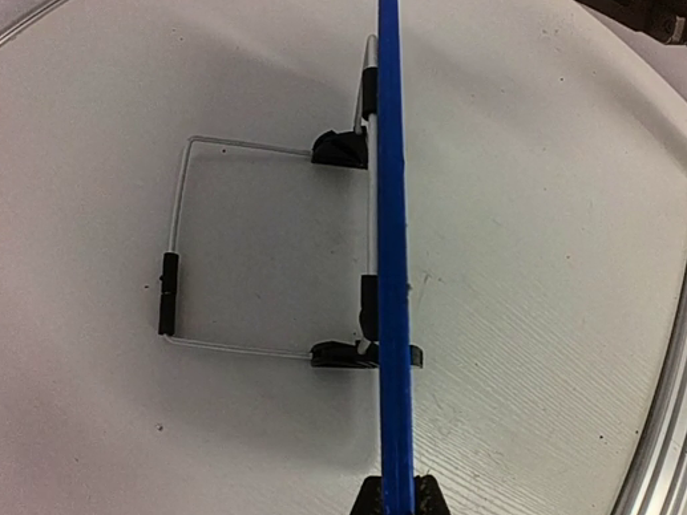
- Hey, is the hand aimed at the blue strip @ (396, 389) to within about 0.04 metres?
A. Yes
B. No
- A
